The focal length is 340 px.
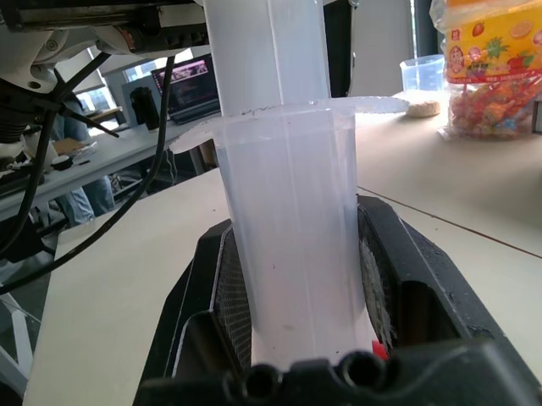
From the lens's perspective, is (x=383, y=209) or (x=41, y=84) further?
(x=41, y=84)

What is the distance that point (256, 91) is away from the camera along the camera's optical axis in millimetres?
79

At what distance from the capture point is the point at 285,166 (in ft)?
0.25

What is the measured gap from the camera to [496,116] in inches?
16.39

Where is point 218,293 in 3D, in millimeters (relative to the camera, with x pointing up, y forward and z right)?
(-18, 67, -9)

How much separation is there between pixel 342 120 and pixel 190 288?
0.05 m

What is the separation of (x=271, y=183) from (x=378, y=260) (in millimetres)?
28

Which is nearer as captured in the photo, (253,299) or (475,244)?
(253,299)

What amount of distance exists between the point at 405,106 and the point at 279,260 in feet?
0.16

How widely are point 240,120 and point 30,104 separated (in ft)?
0.68

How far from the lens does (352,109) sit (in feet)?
0.24

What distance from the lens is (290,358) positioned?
0.294 ft

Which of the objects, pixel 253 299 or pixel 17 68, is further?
pixel 17 68

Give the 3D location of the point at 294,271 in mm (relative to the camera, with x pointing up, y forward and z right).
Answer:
(-17, 82, 7)

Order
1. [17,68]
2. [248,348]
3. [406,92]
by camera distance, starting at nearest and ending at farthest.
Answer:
[248,348] → [17,68] → [406,92]

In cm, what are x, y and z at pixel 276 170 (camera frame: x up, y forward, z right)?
(0.7, 7.6, 0.2)

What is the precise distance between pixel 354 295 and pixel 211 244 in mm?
39

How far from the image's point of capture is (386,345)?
0.224 ft

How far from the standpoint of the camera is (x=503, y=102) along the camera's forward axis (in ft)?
1.32

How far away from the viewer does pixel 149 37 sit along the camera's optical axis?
0.374 feet

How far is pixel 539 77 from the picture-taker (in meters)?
0.38

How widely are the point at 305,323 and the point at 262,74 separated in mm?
63

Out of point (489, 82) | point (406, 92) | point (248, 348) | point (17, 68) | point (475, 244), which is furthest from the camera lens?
point (406, 92)
